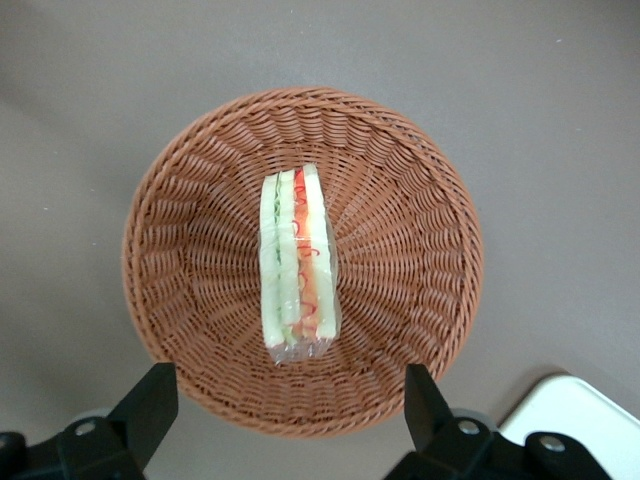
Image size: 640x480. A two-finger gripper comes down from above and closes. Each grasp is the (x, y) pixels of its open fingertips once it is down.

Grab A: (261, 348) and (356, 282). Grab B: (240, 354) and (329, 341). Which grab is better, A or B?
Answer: A

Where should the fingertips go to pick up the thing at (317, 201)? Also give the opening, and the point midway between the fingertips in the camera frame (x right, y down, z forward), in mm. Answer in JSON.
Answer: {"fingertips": [[237, 286], [360, 280]], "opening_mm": 85, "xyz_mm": [-17, 27, 269]}

